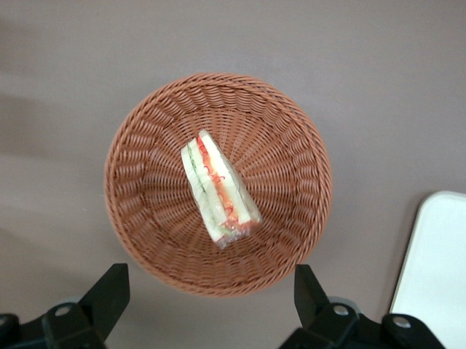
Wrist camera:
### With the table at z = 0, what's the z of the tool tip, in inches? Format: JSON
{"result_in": 10.1}

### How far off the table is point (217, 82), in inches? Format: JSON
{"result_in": 2.3}

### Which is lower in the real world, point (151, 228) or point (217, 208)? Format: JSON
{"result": "point (151, 228)"}

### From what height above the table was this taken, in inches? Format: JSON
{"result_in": 16.2}

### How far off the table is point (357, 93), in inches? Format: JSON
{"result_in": 0.0}

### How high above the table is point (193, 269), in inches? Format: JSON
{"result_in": 1.3}

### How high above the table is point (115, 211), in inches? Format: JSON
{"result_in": 2.1}

